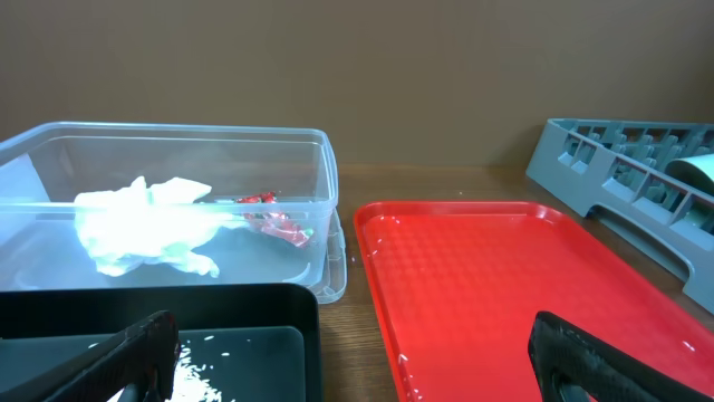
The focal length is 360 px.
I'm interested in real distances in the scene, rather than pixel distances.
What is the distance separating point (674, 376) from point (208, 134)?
1.682 ft

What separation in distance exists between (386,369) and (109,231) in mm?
247

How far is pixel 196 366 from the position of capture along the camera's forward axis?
0.882 feet

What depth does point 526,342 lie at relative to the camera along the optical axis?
1.035ft

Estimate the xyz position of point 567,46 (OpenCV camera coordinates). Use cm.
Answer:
(34.4, -25.6, 58.7)

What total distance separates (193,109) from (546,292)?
53.9 cm

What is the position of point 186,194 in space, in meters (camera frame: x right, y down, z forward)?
(-0.203, -0.009, 0.429)

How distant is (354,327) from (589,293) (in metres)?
0.26

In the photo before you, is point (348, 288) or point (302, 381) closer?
point (302, 381)

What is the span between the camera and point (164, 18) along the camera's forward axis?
490 millimetres

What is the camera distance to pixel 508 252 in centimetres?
42.9

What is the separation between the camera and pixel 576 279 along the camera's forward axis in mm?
396

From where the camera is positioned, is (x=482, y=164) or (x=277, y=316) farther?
(x=482, y=164)

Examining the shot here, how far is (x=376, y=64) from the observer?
22.05 inches

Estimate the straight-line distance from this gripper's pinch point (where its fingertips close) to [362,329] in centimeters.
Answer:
23.4

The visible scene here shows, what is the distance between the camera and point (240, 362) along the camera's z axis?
27.5cm

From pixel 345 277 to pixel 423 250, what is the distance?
0.11 m

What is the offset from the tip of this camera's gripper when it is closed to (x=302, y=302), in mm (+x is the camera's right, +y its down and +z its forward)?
(-43, 47, 199)

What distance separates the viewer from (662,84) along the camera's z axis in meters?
0.65

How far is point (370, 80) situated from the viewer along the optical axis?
1.876 feet

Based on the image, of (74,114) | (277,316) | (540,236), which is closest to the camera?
(277,316)

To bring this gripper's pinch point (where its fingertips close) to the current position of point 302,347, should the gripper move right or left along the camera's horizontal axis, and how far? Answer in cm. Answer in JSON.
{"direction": "left", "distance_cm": 4.3}

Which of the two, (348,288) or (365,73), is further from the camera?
(365,73)

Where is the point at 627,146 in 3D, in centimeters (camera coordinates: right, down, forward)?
(49.5, -10.2, 65.6)

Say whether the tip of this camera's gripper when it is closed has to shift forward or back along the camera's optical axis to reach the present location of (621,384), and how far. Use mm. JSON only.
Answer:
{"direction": "back", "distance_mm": 32}

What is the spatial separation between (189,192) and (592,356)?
0.44 m

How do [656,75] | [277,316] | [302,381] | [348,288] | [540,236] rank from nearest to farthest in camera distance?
[302,381] < [277,316] < [348,288] < [540,236] < [656,75]
